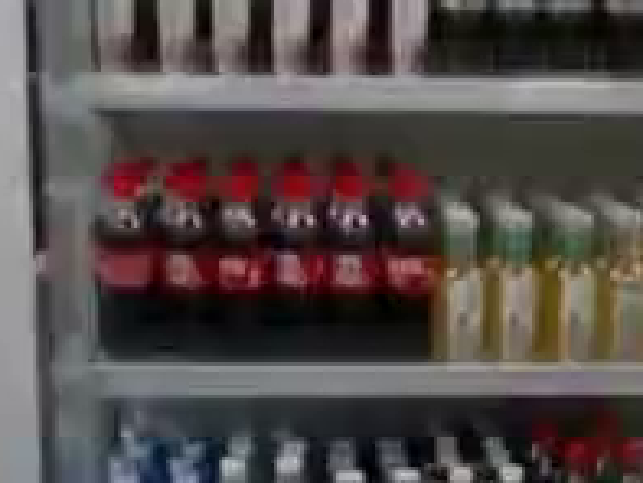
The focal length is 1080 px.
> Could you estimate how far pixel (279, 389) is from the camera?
1.35m.
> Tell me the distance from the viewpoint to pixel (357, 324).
1.41m.
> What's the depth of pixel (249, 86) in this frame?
1.35m.
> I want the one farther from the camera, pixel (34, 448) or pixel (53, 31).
Pixel (34, 448).
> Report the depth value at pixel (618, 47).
1.42m.
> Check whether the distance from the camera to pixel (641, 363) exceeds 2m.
No.
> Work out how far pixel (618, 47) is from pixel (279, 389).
0.62m.
